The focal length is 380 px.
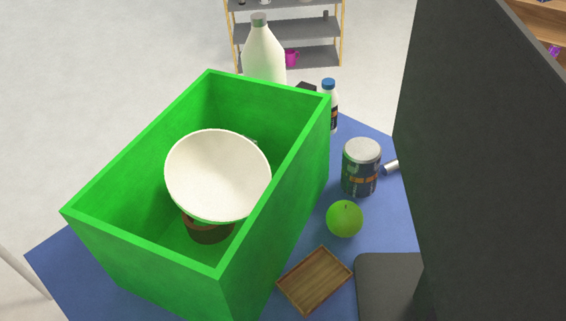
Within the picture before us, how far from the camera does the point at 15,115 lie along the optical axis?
242.4 centimetres

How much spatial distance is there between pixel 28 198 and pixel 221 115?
161.2 centimetres

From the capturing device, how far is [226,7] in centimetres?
226.7

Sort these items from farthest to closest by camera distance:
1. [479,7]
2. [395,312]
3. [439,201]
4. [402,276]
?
[402,276]
[395,312]
[439,201]
[479,7]

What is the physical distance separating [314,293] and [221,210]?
21.2 centimetres

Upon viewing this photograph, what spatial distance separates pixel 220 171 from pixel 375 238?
0.31 metres

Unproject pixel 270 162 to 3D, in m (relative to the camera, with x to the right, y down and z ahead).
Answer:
(-0.028, 0.004, 0.862)

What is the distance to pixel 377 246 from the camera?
0.70 metres

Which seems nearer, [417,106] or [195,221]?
[417,106]

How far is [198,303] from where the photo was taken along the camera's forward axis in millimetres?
539

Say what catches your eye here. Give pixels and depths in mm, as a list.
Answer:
- bowl (216, 175): 656 mm
- tray (313, 280): 664 mm
- can (360, 167): 717 mm

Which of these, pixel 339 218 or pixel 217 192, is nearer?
pixel 217 192

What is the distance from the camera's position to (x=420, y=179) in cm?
53.4

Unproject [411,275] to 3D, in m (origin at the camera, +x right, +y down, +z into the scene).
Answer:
(0.218, 0.196, 0.651)

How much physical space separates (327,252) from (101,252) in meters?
0.37

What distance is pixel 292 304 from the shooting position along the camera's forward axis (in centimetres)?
63.9

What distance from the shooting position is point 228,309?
0.50 m

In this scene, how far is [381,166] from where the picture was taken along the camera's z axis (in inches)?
32.23
